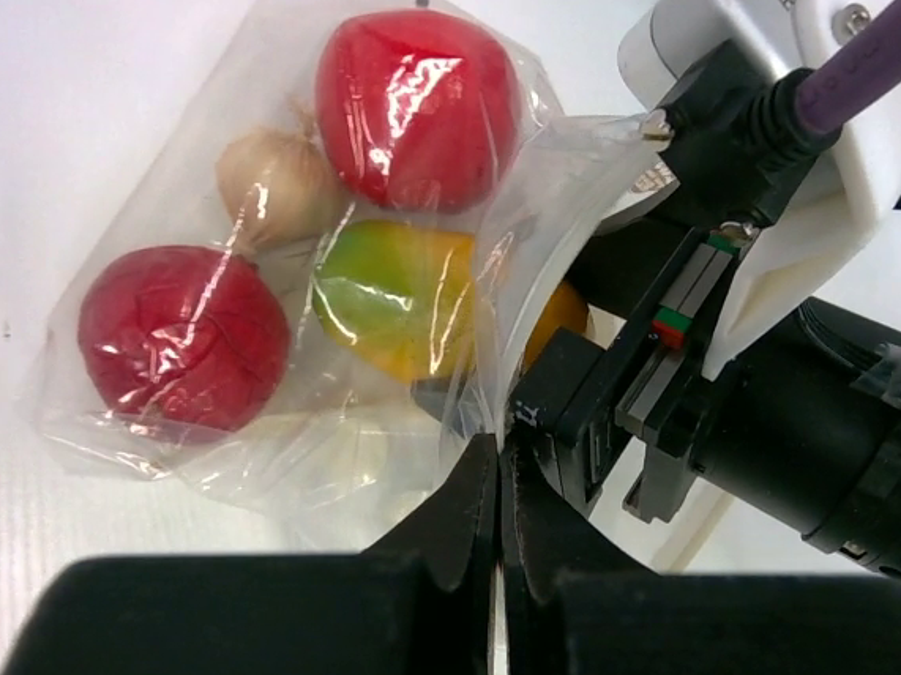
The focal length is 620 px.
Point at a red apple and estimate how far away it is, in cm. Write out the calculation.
Position in the image: (415, 85)
Edges: (317, 111), (519, 111)
Apparent span = 519 − 317 = 202 px
Real span ≈ 7.6 cm
Distance = focal length × real span / apparent span = 620 × 7.6 / 202 = 23.3 cm
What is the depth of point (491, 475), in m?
0.115
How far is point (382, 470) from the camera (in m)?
0.256
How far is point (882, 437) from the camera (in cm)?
13.3
